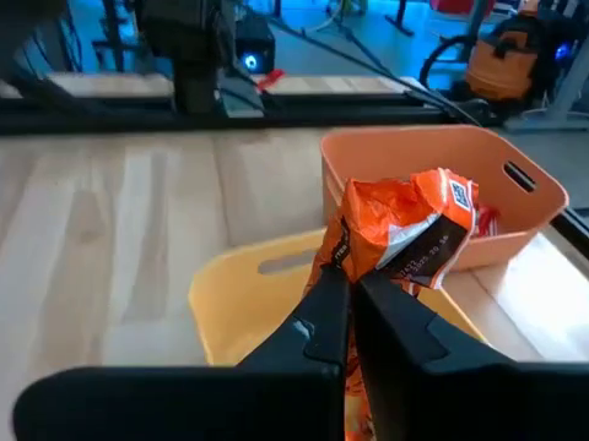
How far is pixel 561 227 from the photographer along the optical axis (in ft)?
1.366

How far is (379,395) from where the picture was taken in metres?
0.079

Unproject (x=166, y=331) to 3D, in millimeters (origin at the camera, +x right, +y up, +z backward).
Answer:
(-92, -80, -296)

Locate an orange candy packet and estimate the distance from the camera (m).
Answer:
[403,235], 0.099 m

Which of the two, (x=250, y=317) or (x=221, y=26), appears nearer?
(x=250, y=317)

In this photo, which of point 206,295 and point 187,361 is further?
point 187,361

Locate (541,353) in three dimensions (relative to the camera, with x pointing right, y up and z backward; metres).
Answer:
(0.194, -0.104, -0.300)

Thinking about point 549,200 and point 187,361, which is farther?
point 549,200

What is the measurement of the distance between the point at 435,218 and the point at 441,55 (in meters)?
3.546

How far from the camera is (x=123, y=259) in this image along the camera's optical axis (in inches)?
13.67

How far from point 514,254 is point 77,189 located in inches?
17.01

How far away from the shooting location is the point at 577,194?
6.700 ft

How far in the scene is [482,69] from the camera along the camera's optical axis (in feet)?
8.663

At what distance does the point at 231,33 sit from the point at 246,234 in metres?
0.242

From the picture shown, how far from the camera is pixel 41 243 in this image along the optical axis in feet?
1.164

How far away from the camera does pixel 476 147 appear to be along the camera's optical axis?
422mm

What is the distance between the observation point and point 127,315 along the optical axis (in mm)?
304

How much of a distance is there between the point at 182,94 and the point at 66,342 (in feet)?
1.062
